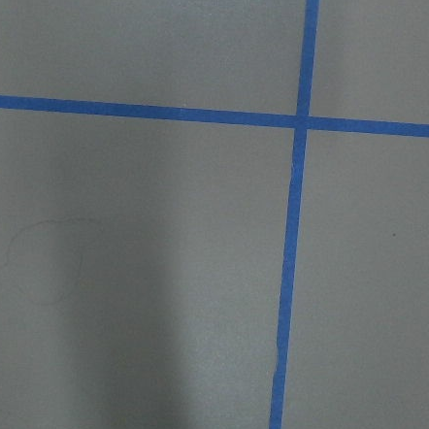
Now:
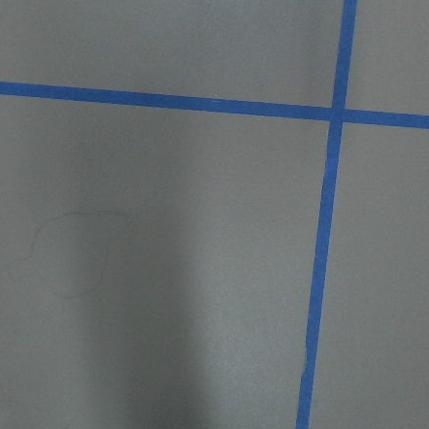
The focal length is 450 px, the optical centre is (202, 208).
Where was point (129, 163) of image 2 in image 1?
[102, 171]
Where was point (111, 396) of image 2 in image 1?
[87, 401]
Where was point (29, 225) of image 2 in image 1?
[5, 233]
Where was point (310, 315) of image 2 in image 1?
[280, 316]
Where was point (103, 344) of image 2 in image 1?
[79, 349]
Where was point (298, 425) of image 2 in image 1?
[271, 424]
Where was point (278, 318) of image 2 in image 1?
[249, 320]
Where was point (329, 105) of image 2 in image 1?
[294, 113]
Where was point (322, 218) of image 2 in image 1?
[290, 222]
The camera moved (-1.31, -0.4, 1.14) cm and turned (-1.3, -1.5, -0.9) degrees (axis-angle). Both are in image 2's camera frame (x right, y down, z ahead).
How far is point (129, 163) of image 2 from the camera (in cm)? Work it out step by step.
Match in image 1: (102, 171)
Lens distortion: small
Corrected for the turn = (102, 171) rotated by (1.3, 1.5, 0.9) degrees = (115, 159)
Shift in x = 115 - 129 = -14 px
Pixels from centre = 115 - 202 = -87 px
Depth = (focal length · move right - pixels from centre · move ahead) / shift = (450 · (-1.31) - (-87) · 1.14) / (-14) = (-589.5 - (-99.18)) / (-14) = -490.32 / (-14) = 35.0 cm
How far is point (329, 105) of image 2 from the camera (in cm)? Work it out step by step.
Match in image 1: (294, 113)
Lens distortion: small
Corrected for the turn = (294, 113) rotated by (1.3, 1.5, 0.9) degrees = (308, 103)
Shift in x = 308 - 329 = -21 px
Pixels from centre = 308 - 202 = 106 px
Depth = (focal length · move right - pixels from centre · move ahead) / shift = (450 · (-1.31) - 106 · 1.14) / (-21) = (-589.5 - 120.84) / (-21) = -710.34 / (-21) = 33.8 cm
